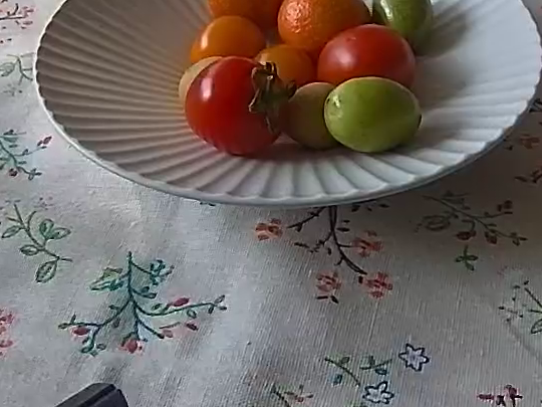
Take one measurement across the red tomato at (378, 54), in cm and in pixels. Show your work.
Real size ≈ 3.5 cm
Opposite edges: (320, 54), (414, 55)
Size in the image = √((414 − 320)² + (55 − 54)²) = 94 px
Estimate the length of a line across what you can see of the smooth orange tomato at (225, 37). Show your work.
Real size ≈ 2.8 cm
Opposite edges: (196, 40), (263, 34)
Size in the image = √((263 − 196)² + (40 − 34)²) = 67 px
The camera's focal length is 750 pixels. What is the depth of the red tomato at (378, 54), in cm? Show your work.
Depth = focal length × real size ÷ size in the image = 750 × 3.5 ÷ 94 = 27.9 cm
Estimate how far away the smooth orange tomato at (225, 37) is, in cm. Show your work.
Depth = focal length × real size ÷ size in the image = 750 × 2.8 ÷ 67 = 31.3 cm
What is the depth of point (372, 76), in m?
0.251
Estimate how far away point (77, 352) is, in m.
0.226
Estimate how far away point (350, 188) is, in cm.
22.9
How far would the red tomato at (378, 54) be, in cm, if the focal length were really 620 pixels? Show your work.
Depth = focal length × real size ÷ size in the image = 620 × 3.5 ÷ 94 = 23.1 cm
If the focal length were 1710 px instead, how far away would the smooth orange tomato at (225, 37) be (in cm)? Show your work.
Depth = focal length × real size ÷ size in the image = 1710 × 2.8 ÷ 67 = 71.5 cm
